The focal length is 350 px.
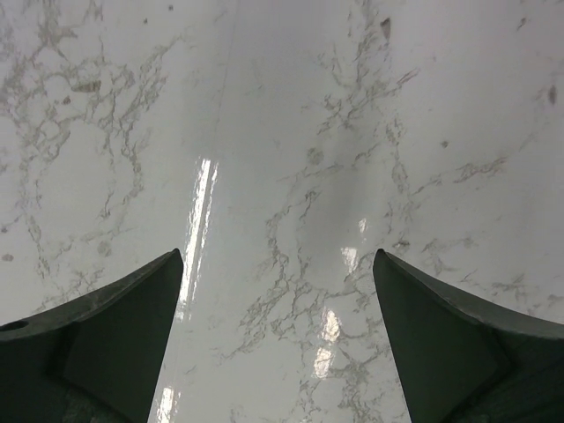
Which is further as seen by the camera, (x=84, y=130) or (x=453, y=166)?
(x=84, y=130)

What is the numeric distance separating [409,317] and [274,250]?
17.3cm

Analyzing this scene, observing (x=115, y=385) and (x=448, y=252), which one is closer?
(x=115, y=385)

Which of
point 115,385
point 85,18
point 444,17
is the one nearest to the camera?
point 115,385

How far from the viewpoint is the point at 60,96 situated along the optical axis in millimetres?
281

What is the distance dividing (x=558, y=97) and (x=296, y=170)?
0.194m

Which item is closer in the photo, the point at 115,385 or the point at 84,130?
the point at 115,385

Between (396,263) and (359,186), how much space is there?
0.475ft

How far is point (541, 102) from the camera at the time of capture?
24.5 cm

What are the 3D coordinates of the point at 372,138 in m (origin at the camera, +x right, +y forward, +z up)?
(0.069, 0.260, 0.056)

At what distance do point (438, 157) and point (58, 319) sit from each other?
254 mm

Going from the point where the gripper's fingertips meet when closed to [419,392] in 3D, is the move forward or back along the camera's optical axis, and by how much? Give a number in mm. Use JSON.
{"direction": "back", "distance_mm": 46}

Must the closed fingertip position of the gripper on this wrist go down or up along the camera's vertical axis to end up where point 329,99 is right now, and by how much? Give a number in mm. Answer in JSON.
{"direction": "up", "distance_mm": 106}

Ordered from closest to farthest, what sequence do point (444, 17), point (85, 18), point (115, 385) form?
point (115, 385), point (444, 17), point (85, 18)

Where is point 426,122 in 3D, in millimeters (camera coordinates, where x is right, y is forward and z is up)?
(108, 255, 67)

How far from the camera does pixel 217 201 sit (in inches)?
10.93

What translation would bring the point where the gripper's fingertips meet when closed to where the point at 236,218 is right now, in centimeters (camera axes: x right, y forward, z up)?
(-3.3, 12.9, 1.6)

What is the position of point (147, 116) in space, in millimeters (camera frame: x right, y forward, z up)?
(-107, 276, 77)

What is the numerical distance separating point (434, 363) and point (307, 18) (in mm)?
248

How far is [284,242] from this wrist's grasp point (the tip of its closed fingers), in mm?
127

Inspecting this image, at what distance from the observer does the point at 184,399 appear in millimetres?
301

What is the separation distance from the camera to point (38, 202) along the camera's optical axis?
0.294 meters

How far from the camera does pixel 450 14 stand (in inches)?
9.64

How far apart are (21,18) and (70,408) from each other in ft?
1.082

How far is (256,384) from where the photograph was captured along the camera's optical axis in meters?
0.293

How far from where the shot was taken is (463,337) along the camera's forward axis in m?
0.077

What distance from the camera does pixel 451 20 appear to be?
9.66 inches
